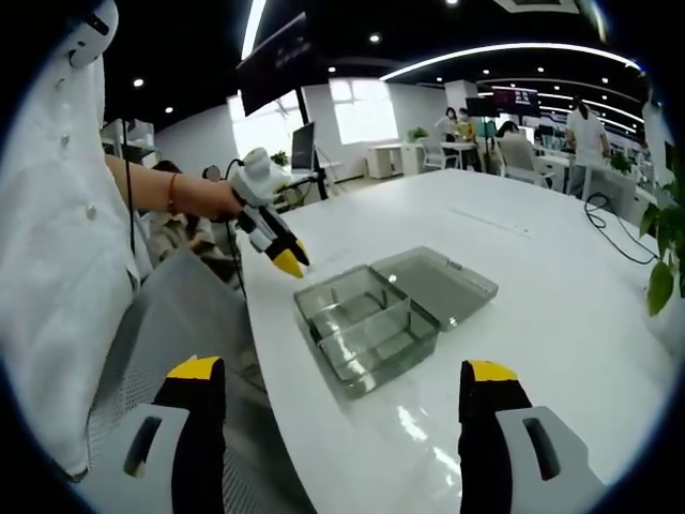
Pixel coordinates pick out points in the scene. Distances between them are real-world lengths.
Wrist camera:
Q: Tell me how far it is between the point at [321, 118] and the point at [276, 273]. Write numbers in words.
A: Five hundred eight centimetres.
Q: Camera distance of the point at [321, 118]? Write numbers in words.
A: Four hundred thirty-five centimetres.
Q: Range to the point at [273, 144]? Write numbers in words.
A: Four hundred twenty-two centimetres.
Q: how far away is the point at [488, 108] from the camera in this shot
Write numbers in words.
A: Two hundred thirty-one centimetres.
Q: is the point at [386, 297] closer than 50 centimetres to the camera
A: Yes.
